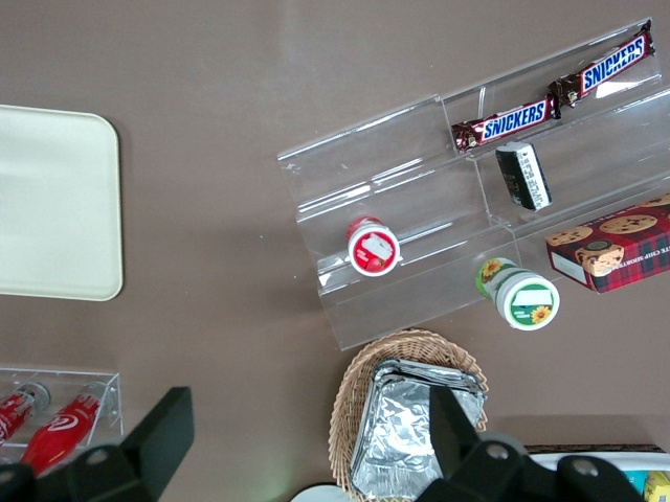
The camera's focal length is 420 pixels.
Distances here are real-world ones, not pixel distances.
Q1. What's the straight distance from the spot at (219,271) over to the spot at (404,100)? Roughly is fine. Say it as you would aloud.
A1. thirty-five centimetres

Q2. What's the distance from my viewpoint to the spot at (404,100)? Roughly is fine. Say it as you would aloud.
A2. fifty-five centimetres

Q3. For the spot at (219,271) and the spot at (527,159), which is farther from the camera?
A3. the spot at (219,271)

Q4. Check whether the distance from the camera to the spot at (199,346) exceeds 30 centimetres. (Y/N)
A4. Y

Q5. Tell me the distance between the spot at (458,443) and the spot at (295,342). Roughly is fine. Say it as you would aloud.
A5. fifty-four centimetres

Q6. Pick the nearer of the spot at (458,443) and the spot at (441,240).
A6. the spot at (458,443)

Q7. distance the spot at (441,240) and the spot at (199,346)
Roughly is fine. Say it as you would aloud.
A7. thirty-nine centimetres

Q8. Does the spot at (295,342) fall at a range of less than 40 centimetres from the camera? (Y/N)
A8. N

